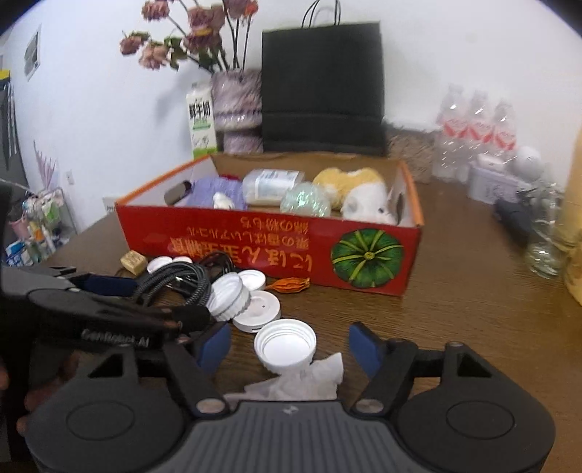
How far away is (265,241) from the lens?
23.3 cm

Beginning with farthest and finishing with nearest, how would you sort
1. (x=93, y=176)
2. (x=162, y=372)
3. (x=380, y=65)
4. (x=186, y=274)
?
(x=93, y=176) → (x=380, y=65) → (x=186, y=274) → (x=162, y=372)

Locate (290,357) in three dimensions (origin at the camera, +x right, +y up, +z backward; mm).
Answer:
(-1, -59, -164)

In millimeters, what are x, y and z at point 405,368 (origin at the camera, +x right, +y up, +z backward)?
(35, -32, -73)

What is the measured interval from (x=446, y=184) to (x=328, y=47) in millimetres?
369

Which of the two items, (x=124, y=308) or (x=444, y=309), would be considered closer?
(x=124, y=308)

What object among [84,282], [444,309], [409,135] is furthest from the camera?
[409,135]

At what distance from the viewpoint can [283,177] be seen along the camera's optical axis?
1.255ft

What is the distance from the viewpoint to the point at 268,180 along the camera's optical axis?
14.65 inches

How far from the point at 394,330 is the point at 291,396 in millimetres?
101

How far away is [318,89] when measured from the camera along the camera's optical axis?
0.453 metres

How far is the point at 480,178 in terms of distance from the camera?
1.334ft

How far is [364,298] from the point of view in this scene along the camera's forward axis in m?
0.231

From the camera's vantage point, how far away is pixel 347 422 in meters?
0.051

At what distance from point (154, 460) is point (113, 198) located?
1.356 m

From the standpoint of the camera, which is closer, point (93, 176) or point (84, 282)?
point (84, 282)

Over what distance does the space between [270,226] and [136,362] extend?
0.538ft

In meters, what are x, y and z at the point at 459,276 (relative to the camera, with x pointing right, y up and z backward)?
(0.176, -0.015, -0.248)

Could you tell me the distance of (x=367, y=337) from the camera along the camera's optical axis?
107 millimetres

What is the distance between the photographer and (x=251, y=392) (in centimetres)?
15.2

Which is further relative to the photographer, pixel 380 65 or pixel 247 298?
pixel 380 65

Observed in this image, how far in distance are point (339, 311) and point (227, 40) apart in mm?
597

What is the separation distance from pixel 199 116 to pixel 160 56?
7.95 inches
